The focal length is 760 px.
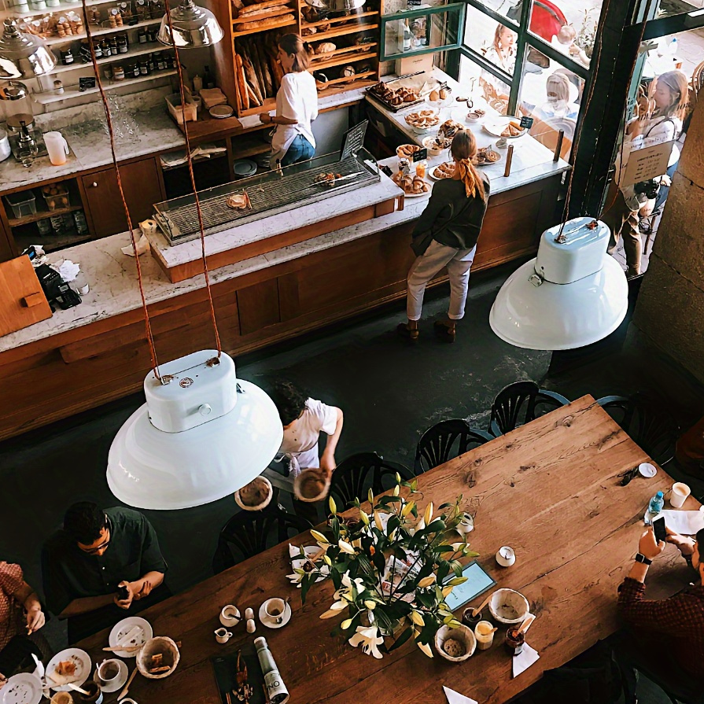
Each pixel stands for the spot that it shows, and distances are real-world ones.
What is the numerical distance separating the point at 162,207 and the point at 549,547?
3207 millimetres

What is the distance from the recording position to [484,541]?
351 cm

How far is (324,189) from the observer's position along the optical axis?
5.30m

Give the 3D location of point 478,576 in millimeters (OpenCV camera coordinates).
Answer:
(562, 998, 3379)

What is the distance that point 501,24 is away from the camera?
247 inches

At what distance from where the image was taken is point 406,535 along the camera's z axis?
278 cm

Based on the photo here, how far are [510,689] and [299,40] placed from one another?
14.4 ft

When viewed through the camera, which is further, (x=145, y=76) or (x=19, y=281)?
(x=145, y=76)

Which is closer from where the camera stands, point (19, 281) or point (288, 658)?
point (288, 658)

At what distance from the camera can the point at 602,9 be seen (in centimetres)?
501

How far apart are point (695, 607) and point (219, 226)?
350cm

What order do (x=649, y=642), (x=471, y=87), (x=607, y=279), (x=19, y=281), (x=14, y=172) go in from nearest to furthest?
(x=607, y=279) → (x=649, y=642) → (x=19, y=281) → (x=14, y=172) → (x=471, y=87)

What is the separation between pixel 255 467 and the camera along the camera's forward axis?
7.17ft

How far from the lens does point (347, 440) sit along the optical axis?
16.2 feet

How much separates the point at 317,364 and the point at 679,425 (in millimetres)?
2414

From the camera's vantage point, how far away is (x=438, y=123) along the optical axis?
6252mm

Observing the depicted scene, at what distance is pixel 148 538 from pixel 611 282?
2298 mm

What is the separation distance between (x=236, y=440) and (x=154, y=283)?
2921 millimetres

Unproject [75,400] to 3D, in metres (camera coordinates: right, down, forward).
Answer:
(-1.80, 0.32, 4.95)

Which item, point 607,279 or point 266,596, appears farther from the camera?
point 266,596

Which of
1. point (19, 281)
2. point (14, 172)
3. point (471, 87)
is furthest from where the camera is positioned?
point (471, 87)

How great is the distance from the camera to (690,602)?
300 cm

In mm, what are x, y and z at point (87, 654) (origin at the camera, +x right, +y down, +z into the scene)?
(-1074, 1231, 3090)
